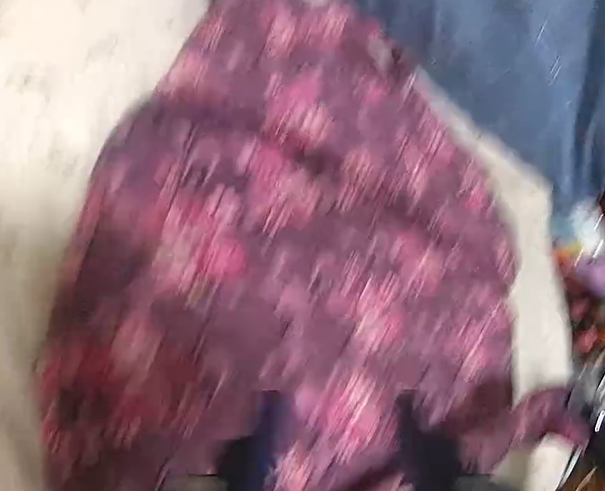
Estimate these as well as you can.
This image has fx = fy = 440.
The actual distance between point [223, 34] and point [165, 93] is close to 7cm.
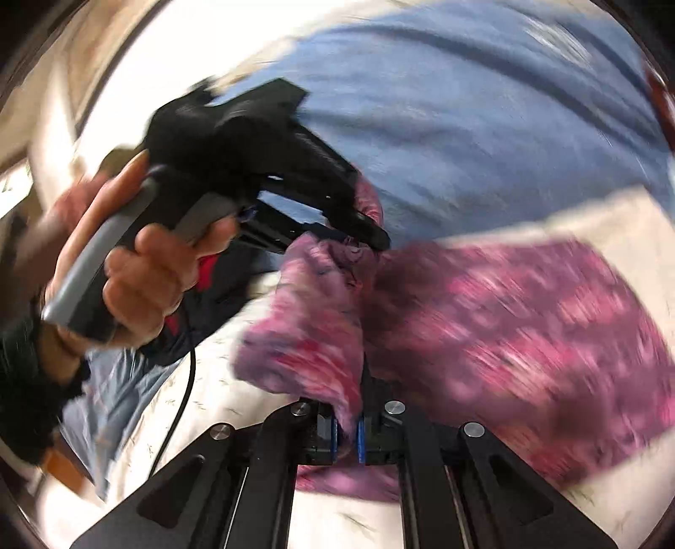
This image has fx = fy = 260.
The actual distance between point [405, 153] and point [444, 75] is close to 15cm.
